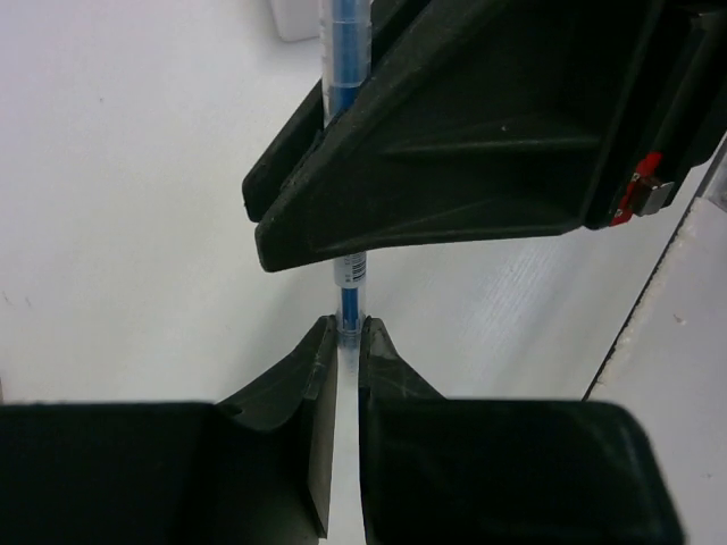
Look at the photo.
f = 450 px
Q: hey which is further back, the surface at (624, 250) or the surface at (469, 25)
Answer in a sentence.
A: Out of the surface at (624, 250) and the surface at (469, 25), the one further from the camera is the surface at (624, 250).
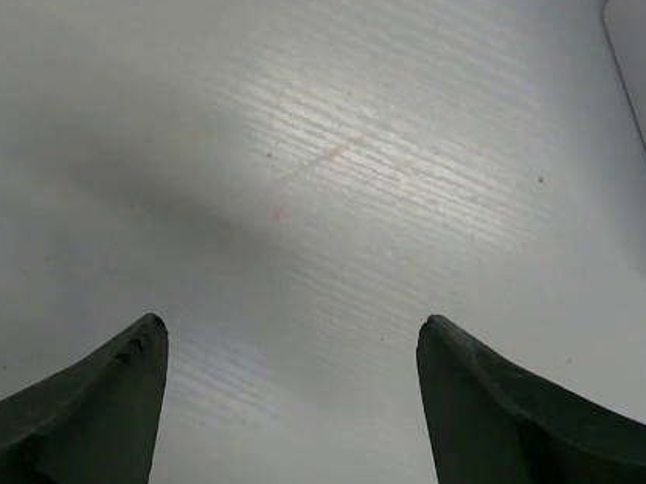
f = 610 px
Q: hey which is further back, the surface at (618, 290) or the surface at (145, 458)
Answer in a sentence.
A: Out of the surface at (618, 290) and the surface at (145, 458), the one further from the camera is the surface at (618, 290).
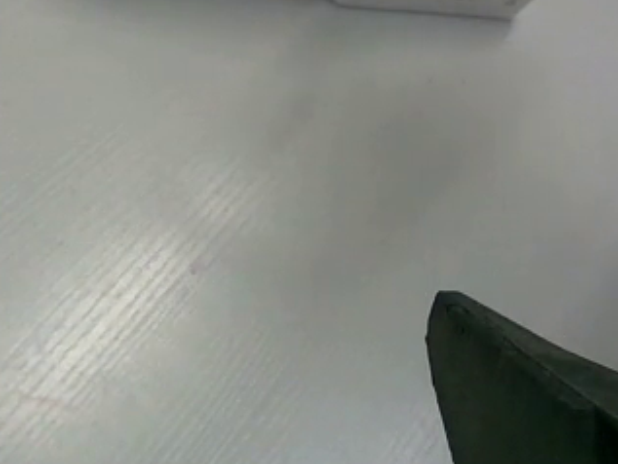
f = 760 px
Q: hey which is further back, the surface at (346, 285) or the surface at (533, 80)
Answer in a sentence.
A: Out of the surface at (346, 285) and the surface at (533, 80), the one further from the camera is the surface at (533, 80).
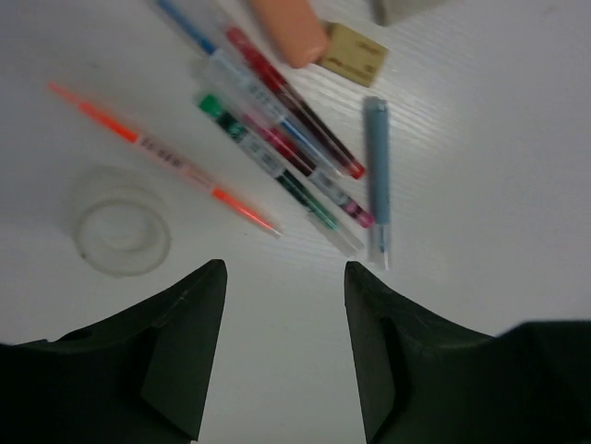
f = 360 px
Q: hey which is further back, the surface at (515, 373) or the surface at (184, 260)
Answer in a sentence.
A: Out of the surface at (515, 373) and the surface at (184, 260), the one further from the camera is the surface at (184, 260).
